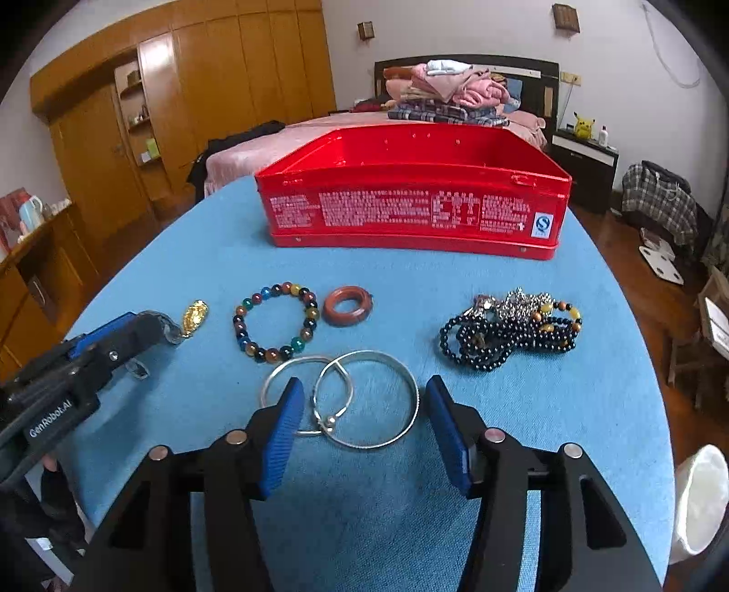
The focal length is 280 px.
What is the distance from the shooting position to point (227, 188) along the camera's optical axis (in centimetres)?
43.1

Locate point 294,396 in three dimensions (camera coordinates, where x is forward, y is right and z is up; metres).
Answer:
(0.105, -0.028, -0.034)

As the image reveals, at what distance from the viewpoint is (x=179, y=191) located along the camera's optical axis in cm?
230.3

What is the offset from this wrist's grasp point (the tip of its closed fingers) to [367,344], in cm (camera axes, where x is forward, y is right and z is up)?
(1.7, 0.1, 1.9)

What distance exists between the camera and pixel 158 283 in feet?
0.74

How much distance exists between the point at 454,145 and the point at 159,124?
307.6 centimetres

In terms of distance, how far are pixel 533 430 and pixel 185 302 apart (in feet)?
0.81

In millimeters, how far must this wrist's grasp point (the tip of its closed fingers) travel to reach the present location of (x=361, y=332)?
34

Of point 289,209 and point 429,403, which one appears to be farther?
point 289,209

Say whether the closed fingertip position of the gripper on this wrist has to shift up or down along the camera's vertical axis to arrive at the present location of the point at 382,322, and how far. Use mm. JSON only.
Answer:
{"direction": "up", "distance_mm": 30}

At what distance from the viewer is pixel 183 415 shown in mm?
122

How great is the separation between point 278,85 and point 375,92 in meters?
1.13

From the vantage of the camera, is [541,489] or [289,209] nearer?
[541,489]

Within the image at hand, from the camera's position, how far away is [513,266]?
0.588 feet

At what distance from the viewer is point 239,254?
0.23m

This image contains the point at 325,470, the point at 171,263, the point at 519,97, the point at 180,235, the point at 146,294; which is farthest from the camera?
the point at 519,97

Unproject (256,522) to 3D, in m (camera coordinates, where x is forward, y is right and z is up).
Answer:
(0.083, -0.044, -0.086)

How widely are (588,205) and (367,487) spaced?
202.5 cm

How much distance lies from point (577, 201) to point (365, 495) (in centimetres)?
202.7

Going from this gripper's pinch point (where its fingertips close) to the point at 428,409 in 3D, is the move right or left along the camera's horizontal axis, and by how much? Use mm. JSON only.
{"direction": "right", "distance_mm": 25}

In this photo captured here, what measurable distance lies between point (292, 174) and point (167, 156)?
10.068ft

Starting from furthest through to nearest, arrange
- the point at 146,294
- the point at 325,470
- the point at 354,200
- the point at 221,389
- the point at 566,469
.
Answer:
1. the point at 146,294
2. the point at 354,200
3. the point at 221,389
4. the point at 325,470
5. the point at 566,469

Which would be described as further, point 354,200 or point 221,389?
point 354,200

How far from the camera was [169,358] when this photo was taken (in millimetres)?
153

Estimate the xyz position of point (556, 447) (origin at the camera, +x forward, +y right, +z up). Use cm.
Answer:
(9.0, 8.3, -5.9)

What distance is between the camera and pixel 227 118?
2.21 metres

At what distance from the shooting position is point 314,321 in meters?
0.16
